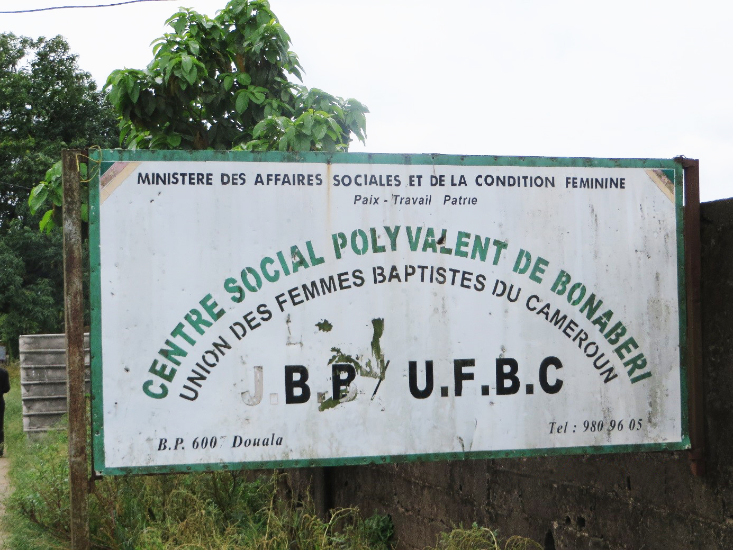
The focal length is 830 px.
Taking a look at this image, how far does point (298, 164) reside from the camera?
3242 millimetres

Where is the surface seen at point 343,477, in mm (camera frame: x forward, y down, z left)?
(6562, 1597, 184)

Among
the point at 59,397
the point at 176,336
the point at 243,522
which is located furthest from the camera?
the point at 59,397

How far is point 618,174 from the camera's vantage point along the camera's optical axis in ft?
11.3

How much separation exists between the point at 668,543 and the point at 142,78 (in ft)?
16.3

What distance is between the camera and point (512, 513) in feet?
14.5

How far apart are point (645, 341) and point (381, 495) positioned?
9.81ft

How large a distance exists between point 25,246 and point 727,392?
27762 mm

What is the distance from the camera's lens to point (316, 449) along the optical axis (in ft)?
10.6

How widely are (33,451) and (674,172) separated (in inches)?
357

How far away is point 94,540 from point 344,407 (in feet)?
10.0

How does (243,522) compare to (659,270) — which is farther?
(243,522)

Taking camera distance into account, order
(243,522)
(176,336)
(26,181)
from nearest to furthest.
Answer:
(176,336), (243,522), (26,181)

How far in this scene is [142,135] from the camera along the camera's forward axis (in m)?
7.34

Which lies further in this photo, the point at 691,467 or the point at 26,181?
the point at 26,181

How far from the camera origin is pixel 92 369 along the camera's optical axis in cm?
307

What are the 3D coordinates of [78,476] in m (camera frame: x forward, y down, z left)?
(3.14, 0.76, 1.09)

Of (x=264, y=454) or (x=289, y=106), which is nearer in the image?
(x=264, y=454)

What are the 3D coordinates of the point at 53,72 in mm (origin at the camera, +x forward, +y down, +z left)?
(29543, -7192, 11098)

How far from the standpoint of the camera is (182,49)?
6562 mm

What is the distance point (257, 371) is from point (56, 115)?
2917 centimetres

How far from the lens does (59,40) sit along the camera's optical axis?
97.3 feet

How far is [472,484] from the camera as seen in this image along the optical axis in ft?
15.7
